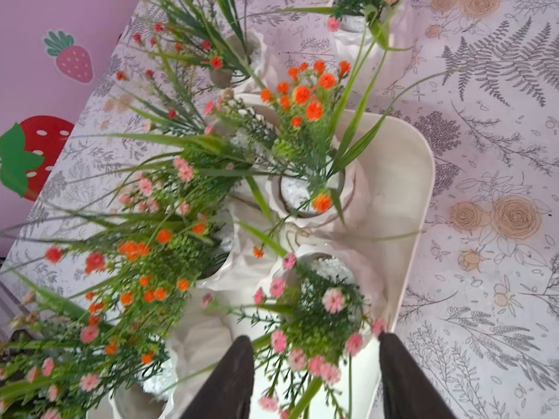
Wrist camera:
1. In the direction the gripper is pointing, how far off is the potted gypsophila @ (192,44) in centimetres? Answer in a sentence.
To be level with the potted gypsophila @ (192,44), the gripper must still advance 24.3 centimeters.
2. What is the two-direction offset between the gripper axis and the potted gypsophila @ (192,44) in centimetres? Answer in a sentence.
In the wrist camera view, aligning the jaws with the potted gypsophila @ (192,44) takes a move of 12.3 centimeters to the left and 9.1 centimeters up.
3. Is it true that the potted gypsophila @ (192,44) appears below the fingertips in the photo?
No.
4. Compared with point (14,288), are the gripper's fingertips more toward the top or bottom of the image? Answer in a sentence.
The gripper's fingertips are closer to the bottom edge than point (14,288).
